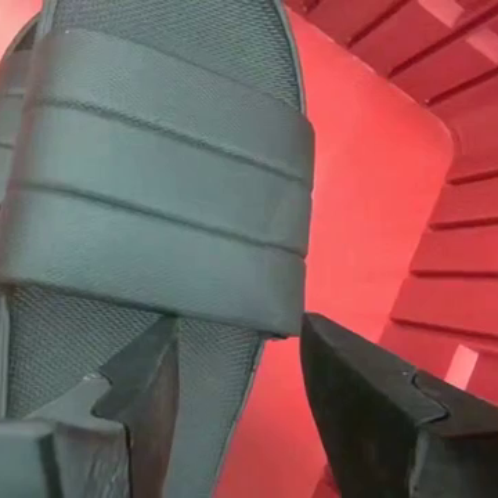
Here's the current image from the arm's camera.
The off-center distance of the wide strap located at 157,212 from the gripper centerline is 0.8in left.
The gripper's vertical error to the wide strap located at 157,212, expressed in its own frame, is 1.1in up.
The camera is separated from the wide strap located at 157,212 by 3.9in.
